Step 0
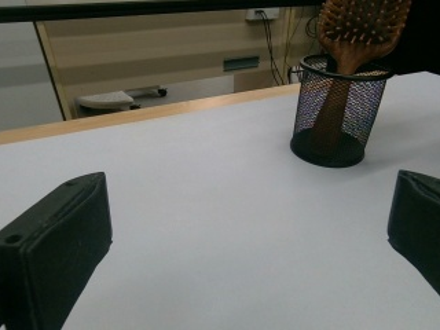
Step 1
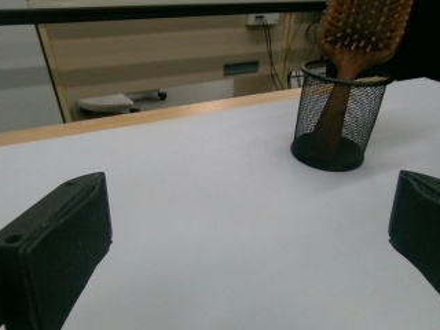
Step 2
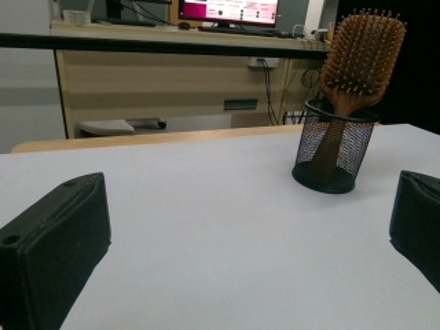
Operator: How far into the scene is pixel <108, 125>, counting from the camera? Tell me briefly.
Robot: The depth is 1.94 m.
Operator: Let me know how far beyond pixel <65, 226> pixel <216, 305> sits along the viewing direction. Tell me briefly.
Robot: 0.14 m farther.
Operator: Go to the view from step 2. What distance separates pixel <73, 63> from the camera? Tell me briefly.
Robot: It's roughly 1.28 m from the lens.
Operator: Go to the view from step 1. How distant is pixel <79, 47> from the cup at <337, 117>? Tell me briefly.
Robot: Estimated: 1.26 m.
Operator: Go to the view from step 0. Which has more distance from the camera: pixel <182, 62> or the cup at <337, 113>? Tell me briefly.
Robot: Pixel <182, 62>, it's more distant.
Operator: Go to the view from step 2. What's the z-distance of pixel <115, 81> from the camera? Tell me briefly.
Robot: About 1.38 m from the camera.
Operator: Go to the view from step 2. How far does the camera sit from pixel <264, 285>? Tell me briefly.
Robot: 0.23 m.
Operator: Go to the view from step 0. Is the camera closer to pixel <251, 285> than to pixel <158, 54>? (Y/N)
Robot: Y
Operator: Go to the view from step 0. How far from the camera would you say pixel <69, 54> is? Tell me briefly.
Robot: It's roughly 1.24 m from the lens.
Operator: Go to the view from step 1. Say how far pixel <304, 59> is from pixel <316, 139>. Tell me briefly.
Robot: The distance is about 1.55 m.
